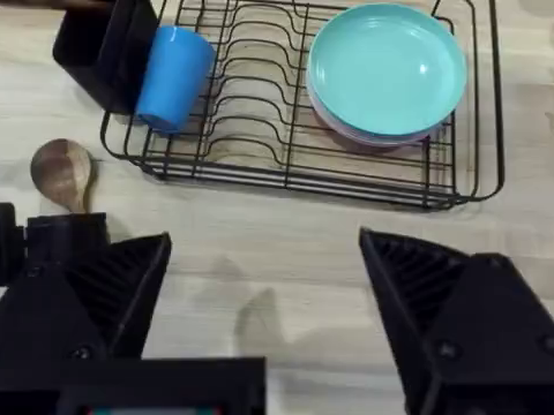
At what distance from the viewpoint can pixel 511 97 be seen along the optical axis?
542 mm

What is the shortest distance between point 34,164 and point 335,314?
0.392m

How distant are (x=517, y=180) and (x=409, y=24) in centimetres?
22.3

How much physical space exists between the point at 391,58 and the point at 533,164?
212 mm

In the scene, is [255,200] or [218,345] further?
[255,200]

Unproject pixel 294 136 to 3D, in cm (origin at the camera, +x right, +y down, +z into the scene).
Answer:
(2.2, -8.8, 52.1)

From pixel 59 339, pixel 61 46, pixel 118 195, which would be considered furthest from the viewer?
pixel 118 195

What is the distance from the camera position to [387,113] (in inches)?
18.68

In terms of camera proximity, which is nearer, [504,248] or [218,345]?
[218,345]

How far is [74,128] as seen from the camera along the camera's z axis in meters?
0.523

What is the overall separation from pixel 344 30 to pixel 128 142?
29.4 cm

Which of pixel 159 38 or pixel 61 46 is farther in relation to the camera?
pixel 159 38

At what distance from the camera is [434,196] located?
0.495 m

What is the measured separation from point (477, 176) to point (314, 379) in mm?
299

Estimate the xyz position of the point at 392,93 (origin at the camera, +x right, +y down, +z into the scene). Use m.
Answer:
(0.131, -0.129, 0.484)

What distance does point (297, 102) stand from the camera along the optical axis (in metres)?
0.535

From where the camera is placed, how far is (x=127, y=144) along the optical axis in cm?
51.5

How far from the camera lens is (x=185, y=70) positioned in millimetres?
458

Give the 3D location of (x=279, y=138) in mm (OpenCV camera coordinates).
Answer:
(3, -85, 520)

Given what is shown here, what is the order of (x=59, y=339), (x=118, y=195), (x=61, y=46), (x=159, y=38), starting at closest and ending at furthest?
(x=59, y=339)
(x=61, y=46)
(x=159, y=38)
(x=118, y=195)

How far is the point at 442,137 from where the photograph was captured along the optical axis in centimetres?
52.3

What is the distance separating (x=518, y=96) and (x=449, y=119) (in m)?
0.097

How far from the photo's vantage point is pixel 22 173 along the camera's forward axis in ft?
1.655
